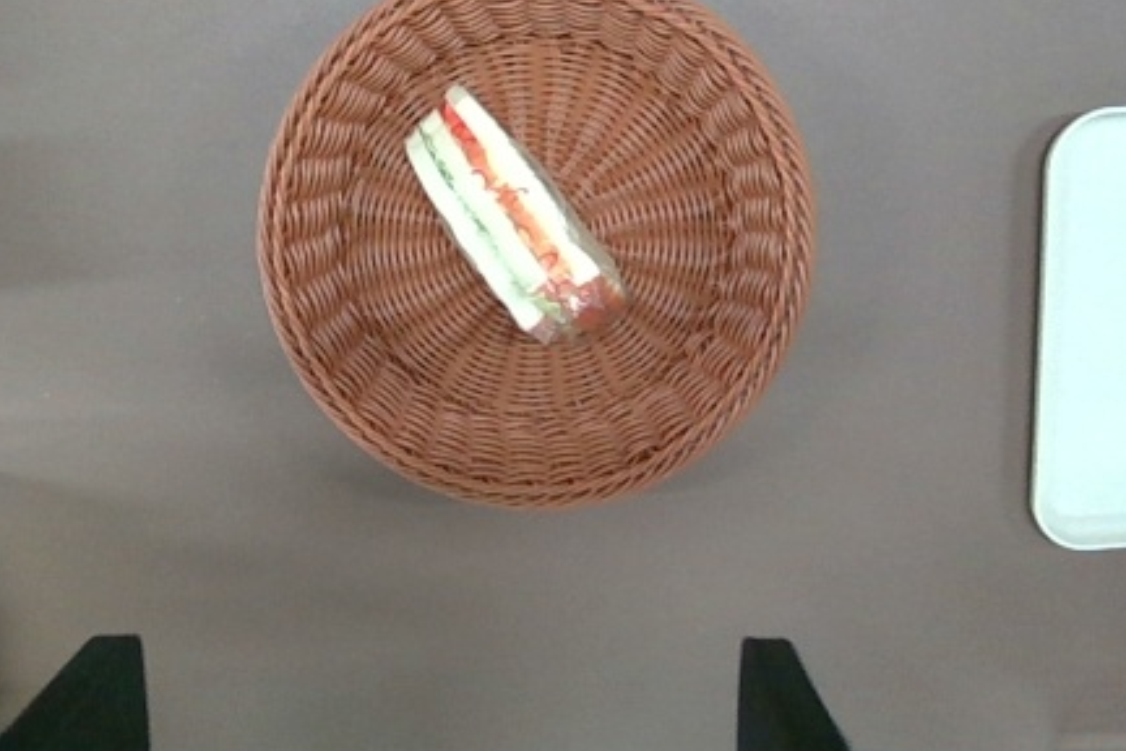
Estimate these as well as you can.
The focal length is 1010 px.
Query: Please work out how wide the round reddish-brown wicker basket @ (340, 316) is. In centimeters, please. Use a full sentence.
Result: Width-wise, the round reddish-brown wicker basket @ (340, 316) comes in at 29 cm.
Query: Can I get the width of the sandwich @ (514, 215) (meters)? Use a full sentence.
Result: The real-world width of the sandwich @ (514, 215) is close to 0.05 m.
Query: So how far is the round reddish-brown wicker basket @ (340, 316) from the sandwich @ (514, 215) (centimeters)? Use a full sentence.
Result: As the crow flies, the round reddish-brown wicker basket @ (340, 316) to the sandwich @ (514, 215) is 14 cm.
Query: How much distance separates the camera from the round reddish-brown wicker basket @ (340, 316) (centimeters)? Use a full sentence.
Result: From where the picture was taken, the round reddish-brown wicker basket @ (340, 316) is about 58 cm away.
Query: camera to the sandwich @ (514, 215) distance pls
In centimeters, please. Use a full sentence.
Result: The z-distance from the camera to the sandwich @ (514, 215) is 48 cm.
